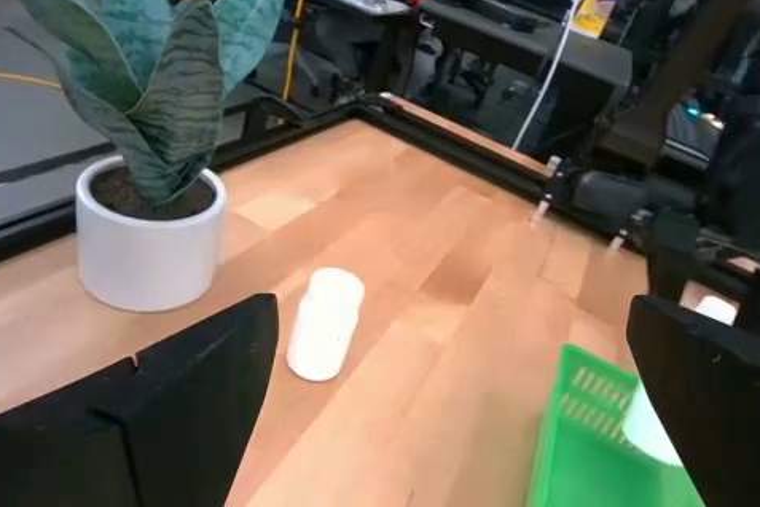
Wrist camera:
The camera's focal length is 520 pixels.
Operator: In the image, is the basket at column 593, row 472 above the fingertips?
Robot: nope
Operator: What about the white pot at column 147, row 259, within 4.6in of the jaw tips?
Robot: nope
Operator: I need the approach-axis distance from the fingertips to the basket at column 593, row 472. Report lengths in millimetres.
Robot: 178
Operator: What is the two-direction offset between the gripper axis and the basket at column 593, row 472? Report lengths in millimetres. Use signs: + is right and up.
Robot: 126, -226
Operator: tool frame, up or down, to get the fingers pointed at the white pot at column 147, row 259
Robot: down
